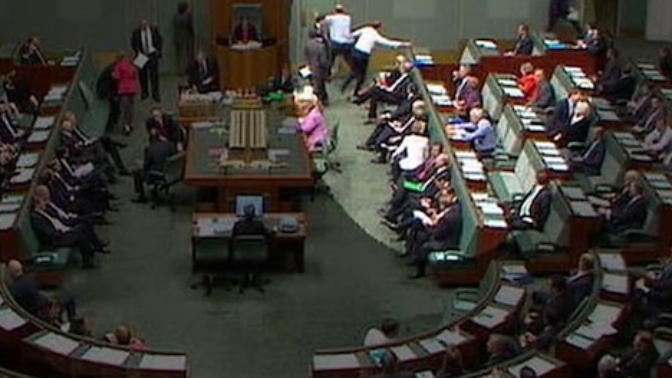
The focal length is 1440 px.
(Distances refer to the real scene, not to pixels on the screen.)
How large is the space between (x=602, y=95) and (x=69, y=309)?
33.0ft

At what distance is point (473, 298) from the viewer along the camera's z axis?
15.2m

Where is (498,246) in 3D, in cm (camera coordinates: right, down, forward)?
(185, 65, 1642)

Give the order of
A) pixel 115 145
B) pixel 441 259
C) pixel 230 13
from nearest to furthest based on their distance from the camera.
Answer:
pixel 441 259, pixel 115 145, pixel 230 13

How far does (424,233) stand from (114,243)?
380 centimetres

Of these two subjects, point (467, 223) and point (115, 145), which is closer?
point (467, 223)

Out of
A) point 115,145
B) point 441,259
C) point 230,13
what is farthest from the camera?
point 230,13

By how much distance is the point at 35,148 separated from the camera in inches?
733

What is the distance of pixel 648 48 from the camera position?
2488 centimetres

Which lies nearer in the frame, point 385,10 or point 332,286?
point 332,286

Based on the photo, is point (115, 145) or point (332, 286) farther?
point (115, 145)

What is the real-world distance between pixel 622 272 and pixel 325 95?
930 cm

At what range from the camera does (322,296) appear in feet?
53.0

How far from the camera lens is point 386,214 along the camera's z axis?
59.4ft

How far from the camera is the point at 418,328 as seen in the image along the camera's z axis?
50.6 ft

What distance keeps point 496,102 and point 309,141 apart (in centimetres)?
327

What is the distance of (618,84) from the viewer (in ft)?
70.6

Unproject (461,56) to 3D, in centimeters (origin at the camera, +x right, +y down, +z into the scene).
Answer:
(212, -223, 2429)

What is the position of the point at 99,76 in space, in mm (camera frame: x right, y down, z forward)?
(-3684, -1745, 22315)

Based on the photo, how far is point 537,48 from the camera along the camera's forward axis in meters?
23.5

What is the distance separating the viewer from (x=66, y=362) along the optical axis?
13.0m

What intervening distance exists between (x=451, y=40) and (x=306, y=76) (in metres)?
3.74

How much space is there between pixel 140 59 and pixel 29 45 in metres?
1.77
